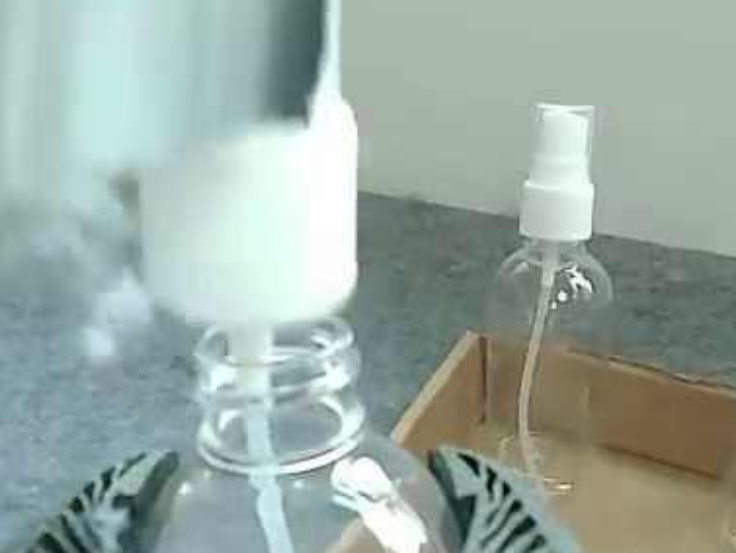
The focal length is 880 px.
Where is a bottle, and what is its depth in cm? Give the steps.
Position in the image: (551, 297)
Edge pixels: (491, 294), (610, 303)
Size in the image = sqrt((610 - 491)^2 + (303 - 294)^2) = 119 px
Actual size: about 3.9 cm
Distance = focal length * actual size / size in the image = 880 * 3.9 / 119 = 28.8 cm
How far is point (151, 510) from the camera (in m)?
0.107
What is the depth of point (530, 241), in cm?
28.3
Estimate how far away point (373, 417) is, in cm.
37.5
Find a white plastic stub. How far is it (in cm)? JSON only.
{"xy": [246, 219], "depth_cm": 8.9}
